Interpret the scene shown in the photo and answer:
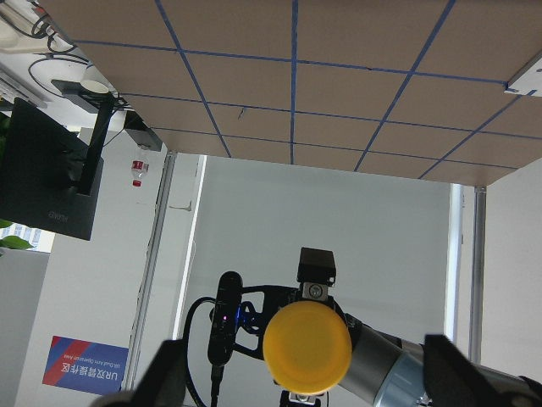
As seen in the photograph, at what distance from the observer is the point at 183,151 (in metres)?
1.512

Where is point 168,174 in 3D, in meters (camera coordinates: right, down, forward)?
(-0.400, -0.112, 1.506)

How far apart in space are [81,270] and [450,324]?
2380mm

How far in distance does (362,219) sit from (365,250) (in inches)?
7.79

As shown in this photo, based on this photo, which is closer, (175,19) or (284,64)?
(175,19)

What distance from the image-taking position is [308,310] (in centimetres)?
28.2

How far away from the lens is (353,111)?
1000 millimetres

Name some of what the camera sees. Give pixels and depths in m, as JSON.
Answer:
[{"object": "yellow cap", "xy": [306, 346], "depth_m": 0.272}]

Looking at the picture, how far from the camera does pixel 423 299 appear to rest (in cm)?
238.2

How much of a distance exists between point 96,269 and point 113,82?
6.449ft

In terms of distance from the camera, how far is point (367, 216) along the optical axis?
2.493 metres

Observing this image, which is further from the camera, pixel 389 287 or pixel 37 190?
pixel 389 287

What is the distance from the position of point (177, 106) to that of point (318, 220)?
1567 millimetres

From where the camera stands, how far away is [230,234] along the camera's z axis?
2.558 m

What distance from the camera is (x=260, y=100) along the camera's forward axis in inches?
39.56

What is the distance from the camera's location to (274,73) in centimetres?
86.5

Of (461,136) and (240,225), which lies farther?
(240,225)

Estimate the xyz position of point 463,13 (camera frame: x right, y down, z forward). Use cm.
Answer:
(30.1, -29.8, 61.8)
